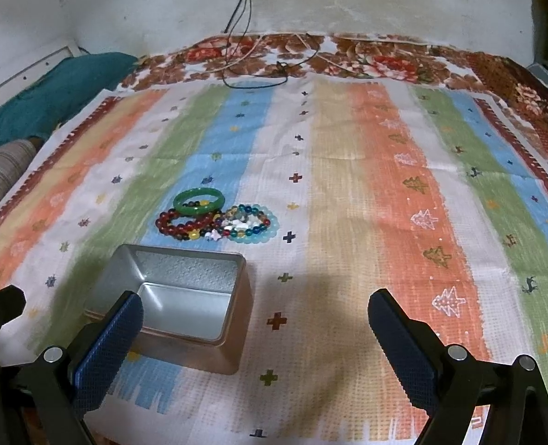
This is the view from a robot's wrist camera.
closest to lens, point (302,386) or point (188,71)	Point (302,386).
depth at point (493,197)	37.4 cm.
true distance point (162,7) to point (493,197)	124.4 cm.
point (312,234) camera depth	34.8 cm.
